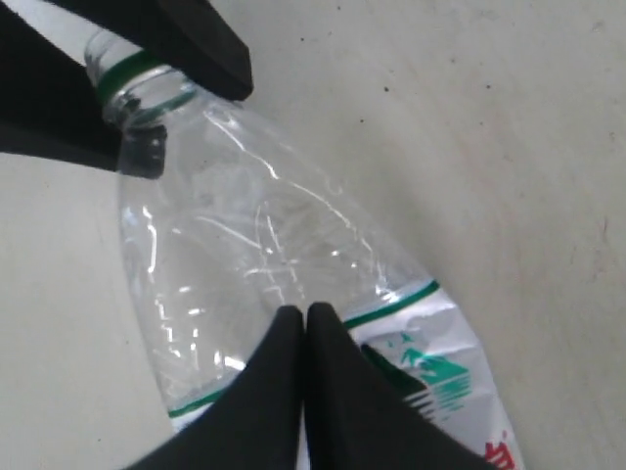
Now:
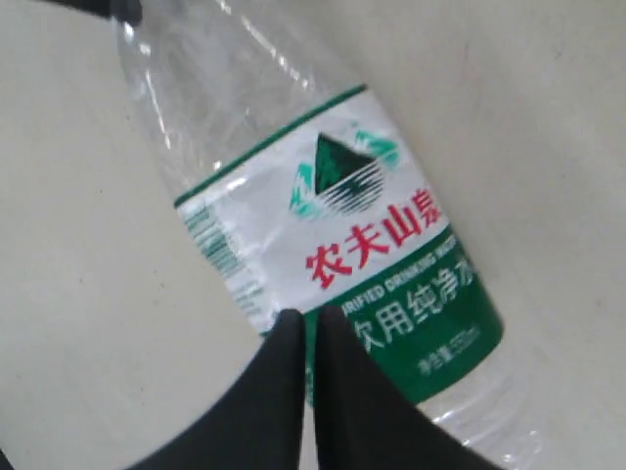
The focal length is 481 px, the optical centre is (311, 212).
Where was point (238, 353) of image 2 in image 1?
out of view
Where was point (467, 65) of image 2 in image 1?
[610, 203]
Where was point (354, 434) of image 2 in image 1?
on the gripper
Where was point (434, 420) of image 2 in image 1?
out of view
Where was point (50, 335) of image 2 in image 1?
out of view
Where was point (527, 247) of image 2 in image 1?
out of view
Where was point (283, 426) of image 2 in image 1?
on the gripper
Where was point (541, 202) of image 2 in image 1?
out of view
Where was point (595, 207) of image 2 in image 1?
out of view
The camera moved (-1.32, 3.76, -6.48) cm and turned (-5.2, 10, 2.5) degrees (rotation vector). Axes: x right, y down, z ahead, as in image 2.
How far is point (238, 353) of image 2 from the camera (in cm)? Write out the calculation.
In image 1: out of view, so can't triangulate
Estimated depth ≈ 21.8 cm
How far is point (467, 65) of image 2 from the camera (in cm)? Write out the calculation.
In image 1: (610, 203)
Lens distortion: small
With the camera's turn undone = (610, 203) rotated by (5.2, -10, -2.5) degrees = (504, 151)
Shift in y = 151 - 65 = 86 px
Pixels from centre = 151 - 212 = -61 px
Depth = (focal length · move down - pixels from centre · move ahead) / shift = (481 · 3.76 - (-61) · (-6.48)) / 86 = (1808.56 - 395.28) / 86 = 1413.28 / 86 = 16.4 cm
